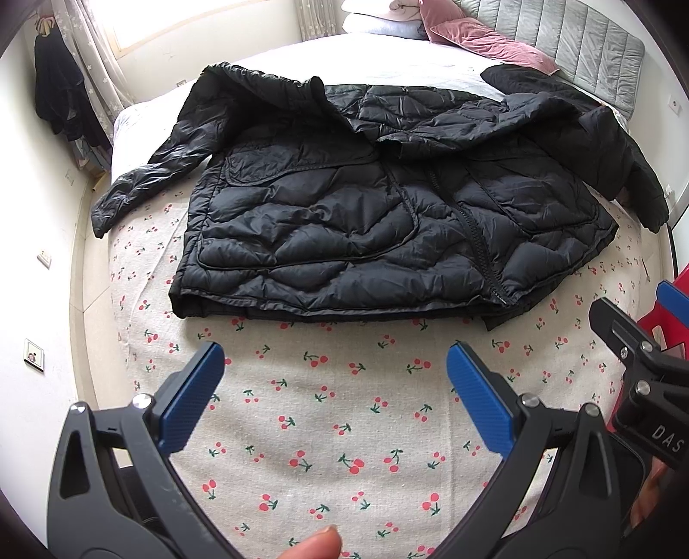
point (310,289)/point (343,221) farther from lens: point (343,221)
nearer of point (198,222) and point (466,420): point (466,420)
viewer distance to point (305,134) (inches): 13
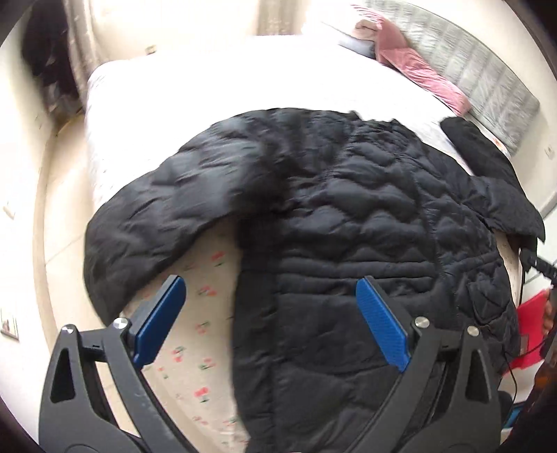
point (172,217)/point (231,362) farther from lens: point (172,217)
nearer of point (193,314) and point (321,147): point (193,314)
viewer distance to point (128,309) (inches): 7
